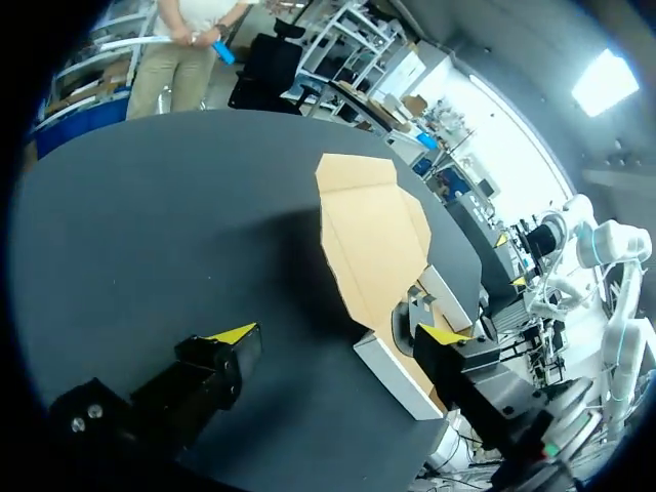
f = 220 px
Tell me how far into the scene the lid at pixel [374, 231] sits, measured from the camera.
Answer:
Approx. 23.4 cm
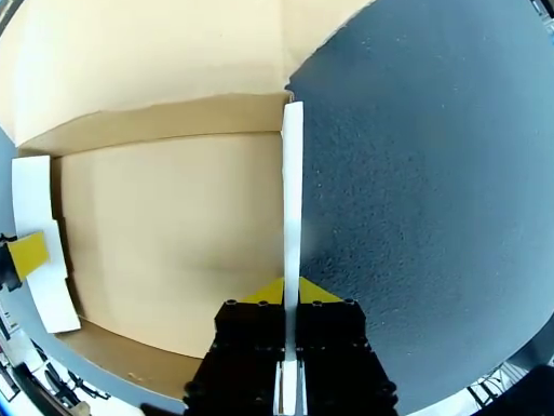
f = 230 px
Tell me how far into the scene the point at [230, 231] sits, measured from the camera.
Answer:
Approx. 10.8 cm
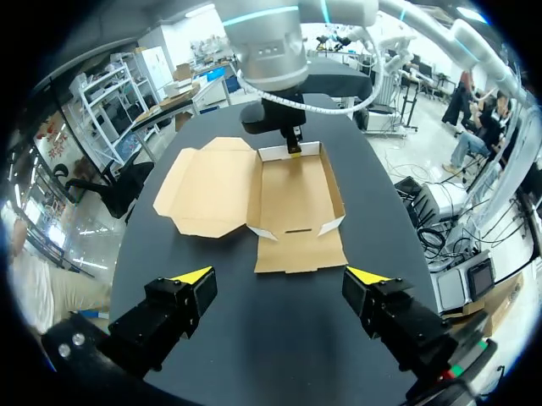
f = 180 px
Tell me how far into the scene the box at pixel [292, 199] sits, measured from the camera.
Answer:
Approx. 34.5 cm
